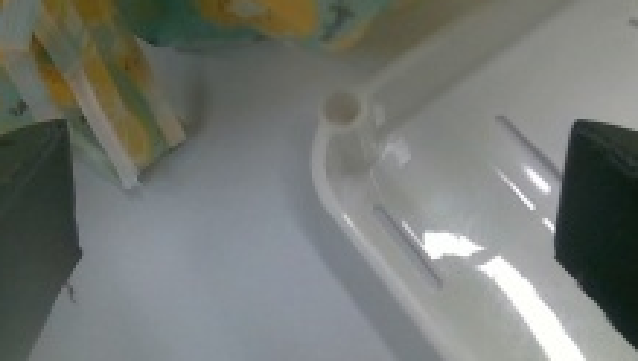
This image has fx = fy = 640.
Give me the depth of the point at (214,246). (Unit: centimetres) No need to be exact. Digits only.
23
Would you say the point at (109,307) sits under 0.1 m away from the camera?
No.
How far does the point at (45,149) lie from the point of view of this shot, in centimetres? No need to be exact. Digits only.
8
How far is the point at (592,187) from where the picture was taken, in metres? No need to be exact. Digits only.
0.09
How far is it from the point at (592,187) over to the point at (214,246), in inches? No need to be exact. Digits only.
6
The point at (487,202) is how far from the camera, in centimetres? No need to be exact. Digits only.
22
